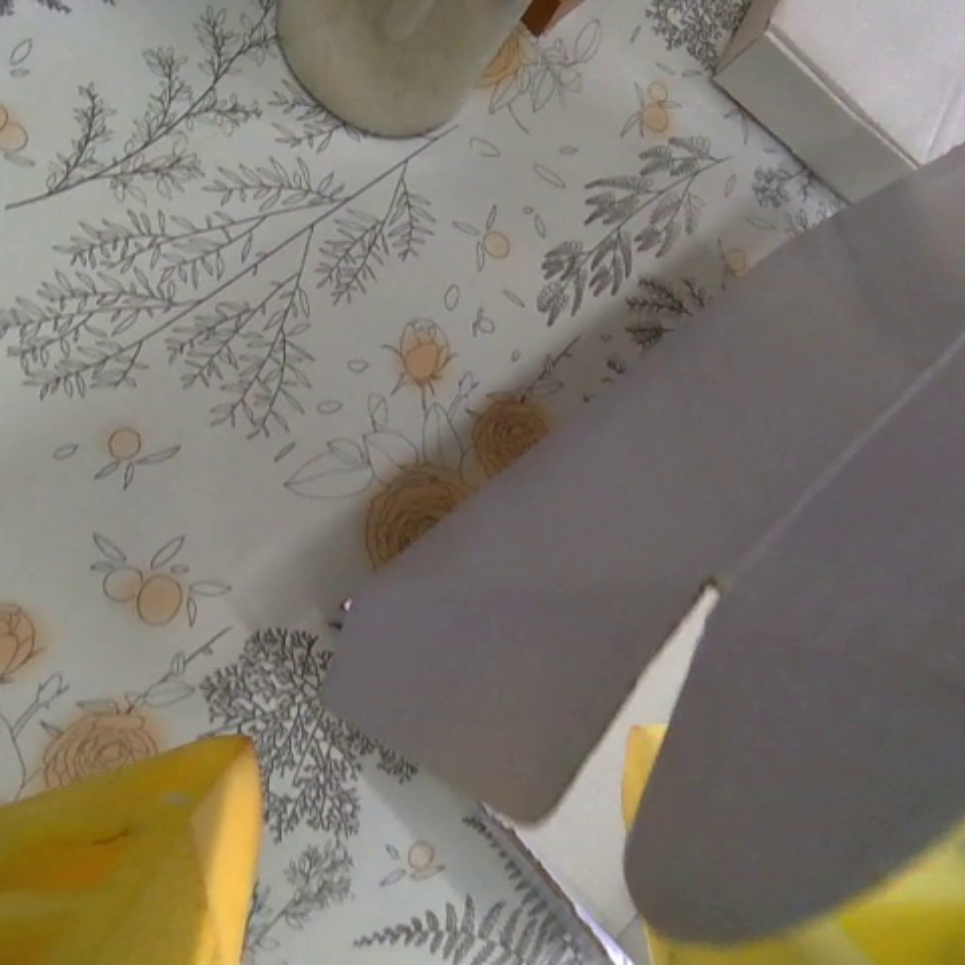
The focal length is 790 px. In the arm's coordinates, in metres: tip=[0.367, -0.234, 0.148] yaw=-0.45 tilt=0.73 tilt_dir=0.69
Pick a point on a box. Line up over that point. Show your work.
Box: at (871, 85)
Going straight down, the gripper lands at: (277, 701)
Offset right in the picture ~ 0.206 m
Offset up in the picture ~ 0.214 m
Picture right, in the arm's axes = (cos(yaw), sin(yaw)) = (cos(-0.45), sin(-0.45)) = (0.900, -0.435)
Picture up, in the arm's axes = (-sin(yaw), cos(yaw)) = (0.435, 0.900)
Move = offset right * picture right + offset up * picture up = 0.206 * (0.900, -0.435) + 0.214 * (0.435, 0.900) = (0.278, 0.103) m
Target = tip + move = (0.367, -0.234) + (0.278, 0.103) = (0.645, -0.131) m
Length of the move = sqrt(0.278**2 + 0.103**2) = 0.296 m
Lined up to begin with (within 0.02 m)? 0.296 >= 0.02, so no
